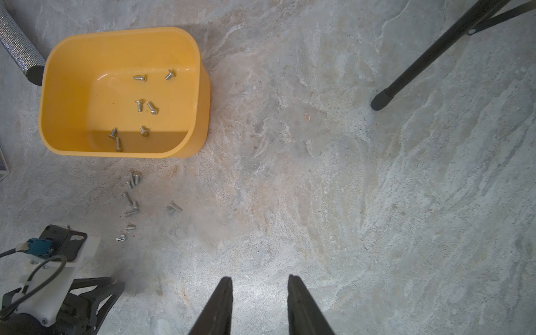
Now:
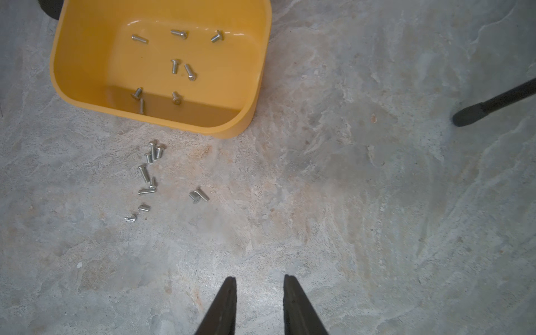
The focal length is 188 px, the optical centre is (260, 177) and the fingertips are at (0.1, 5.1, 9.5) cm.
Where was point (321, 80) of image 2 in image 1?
[259, 93]
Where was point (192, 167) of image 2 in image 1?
[165, 186]
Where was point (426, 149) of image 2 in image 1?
[354, 134]
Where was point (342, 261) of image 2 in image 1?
[299, 243]
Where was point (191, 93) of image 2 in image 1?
[155, 125]
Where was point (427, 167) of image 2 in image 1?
[357, 150]
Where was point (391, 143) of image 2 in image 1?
[324, 135]
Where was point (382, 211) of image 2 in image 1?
[326, 194]
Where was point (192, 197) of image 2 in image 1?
[168, 211]
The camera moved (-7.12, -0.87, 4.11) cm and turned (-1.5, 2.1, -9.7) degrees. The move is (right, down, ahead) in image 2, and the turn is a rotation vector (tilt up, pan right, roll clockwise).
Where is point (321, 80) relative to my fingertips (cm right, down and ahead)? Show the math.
Same point in image 1: (259, 93)
Lens distortion: small
With the camera's turn undone = (259, 93) rotated by (1.5, -2.1, 9.7) degrees = (267, 88)
Disparity in x = 267 - 321 = -54 px
Pixels from centre = 267 - 260 = 7 px
Depth = (focal length * move right - pixels from centre * move ahead) / disparity = (188 * (-7.12) - 7 * 4.11) / (-54) = (-1338.56 - 28.77) / (-54) = -1367.33 / (-54) = 25.3 cm
Right of the camera ~ 8.3 cm
Down from the camera ~ -12.2 cm
Offset = (right, down, depth) - fingertips = (8.3, -12.2, 25.3) - (0.1, 5.1, 9.5) = (8.2, -17.3, 15.8) cm
Is that point where the fingertips would close? no
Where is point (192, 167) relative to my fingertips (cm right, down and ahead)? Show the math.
Same point in image 1: (165, 186)
Lens distortion: small
With the camera's turn undone = (165, 186) rotated by (1.5, -2.1, 9.7) degrees = (156, 164)
Disparity in x = 156 - 192 = -36 px
Pixels from centre = 156 - 260 = -104 px
Depth = (focal length * move right - pixels from centre * move ahead) / disparity = (188 * (-7.12) - (-104) * 4.11) / (-36) = (-1338.56 - (-427.44)) / (-36) = -911.12 / (-36) = 25.3 cm
Right of the camera ~ -9.2 cm
Down from the camera ~ -1.2 cm
Offset = (right, down, depth) - fingertips = (-9.2, -1.2, 25.3) - (0.1, 5.1, 9.5) = (-9.3, -6.3, 15.8) cm
Is that point where the fingertips would close? no
